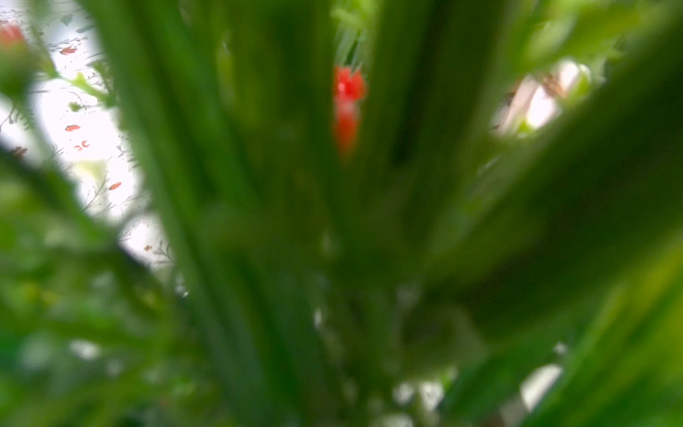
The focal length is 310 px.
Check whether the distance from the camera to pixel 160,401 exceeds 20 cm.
No

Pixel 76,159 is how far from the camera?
Approximately 21.2 cm

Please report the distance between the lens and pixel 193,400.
Approximately 7.9 cm

